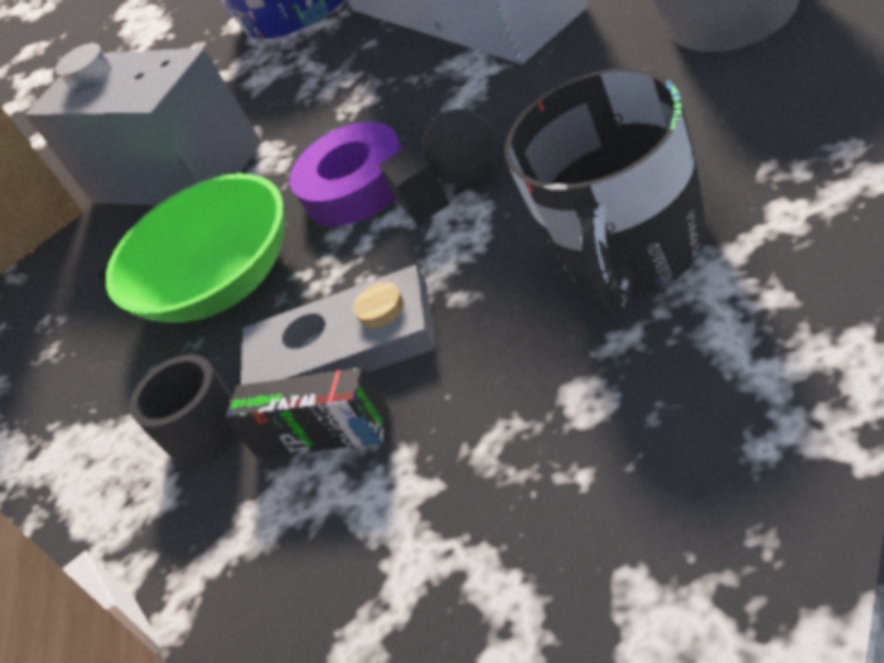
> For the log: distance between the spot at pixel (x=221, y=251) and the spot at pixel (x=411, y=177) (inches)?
5.0
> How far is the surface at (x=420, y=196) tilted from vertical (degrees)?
0
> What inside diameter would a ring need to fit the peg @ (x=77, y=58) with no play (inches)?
1.1
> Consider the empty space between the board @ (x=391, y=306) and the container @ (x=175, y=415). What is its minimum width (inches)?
0.2
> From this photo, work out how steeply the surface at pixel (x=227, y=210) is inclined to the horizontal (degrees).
51
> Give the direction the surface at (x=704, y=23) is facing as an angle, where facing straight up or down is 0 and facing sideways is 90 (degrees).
82
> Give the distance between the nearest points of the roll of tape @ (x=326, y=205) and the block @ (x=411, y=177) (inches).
0.2
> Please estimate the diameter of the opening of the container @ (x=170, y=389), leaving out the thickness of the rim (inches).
1.4
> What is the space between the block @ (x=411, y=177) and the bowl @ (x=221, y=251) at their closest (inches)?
2.1
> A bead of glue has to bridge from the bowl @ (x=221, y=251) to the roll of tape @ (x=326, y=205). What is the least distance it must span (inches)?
0.4
